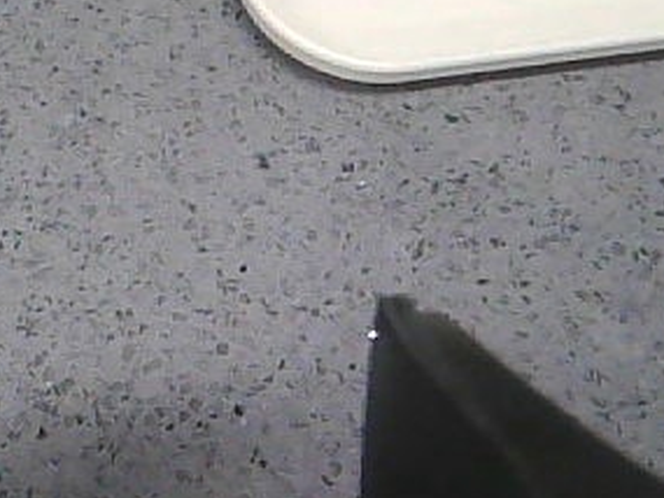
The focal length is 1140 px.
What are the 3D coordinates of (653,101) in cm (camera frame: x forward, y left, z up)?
(30.0, -8.0, 3.8)

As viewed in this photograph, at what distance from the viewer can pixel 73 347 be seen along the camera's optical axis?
0.239 m

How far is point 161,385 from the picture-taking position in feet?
0.787

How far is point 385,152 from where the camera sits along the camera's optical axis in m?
0.277

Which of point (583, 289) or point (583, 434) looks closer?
point (583, 434)

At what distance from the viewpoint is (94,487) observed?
22.8cm

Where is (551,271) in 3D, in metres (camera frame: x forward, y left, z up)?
(0.273, -0.049, -0.004)

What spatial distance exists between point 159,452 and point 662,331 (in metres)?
0.117

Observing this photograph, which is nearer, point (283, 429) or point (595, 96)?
point (283, 429)

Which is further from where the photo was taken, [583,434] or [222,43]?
[222,43]

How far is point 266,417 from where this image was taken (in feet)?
0.797

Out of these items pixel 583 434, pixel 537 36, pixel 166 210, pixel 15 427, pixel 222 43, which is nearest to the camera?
pixel 583 434

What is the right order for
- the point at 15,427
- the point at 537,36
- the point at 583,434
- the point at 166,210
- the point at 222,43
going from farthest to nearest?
the point at 537,36
the point at 222,43
the point at 166,210
the point at 15,427
the point at 583,434

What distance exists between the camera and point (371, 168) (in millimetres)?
274

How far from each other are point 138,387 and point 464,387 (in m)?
0.145

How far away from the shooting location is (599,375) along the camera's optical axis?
0.867 ft

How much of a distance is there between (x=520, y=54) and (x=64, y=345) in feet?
0.430

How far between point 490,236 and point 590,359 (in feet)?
0.112

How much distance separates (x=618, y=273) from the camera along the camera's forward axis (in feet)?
0.908

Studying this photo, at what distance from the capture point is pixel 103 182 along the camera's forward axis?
0.841 feet

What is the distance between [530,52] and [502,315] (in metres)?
0.067

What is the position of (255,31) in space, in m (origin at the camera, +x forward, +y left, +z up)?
(0.283, 0.019, 0.054)

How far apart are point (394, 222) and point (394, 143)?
0.021 meters
